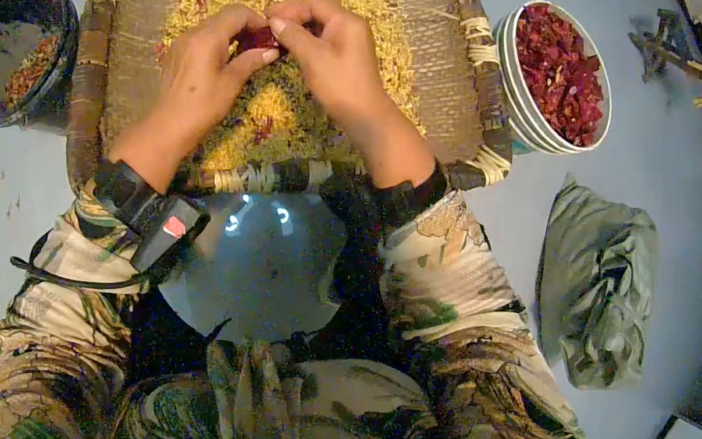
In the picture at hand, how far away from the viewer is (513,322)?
0.273 meters

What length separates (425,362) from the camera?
0.265 meters

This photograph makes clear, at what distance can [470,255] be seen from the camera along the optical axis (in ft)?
0.943

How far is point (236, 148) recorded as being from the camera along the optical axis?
0.448 metres

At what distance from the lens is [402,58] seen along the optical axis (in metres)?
0.507

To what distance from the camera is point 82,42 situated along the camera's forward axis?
339mm

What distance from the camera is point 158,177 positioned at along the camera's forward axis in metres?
0.245

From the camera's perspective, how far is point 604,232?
2.530ft

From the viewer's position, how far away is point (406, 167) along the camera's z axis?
274 mm
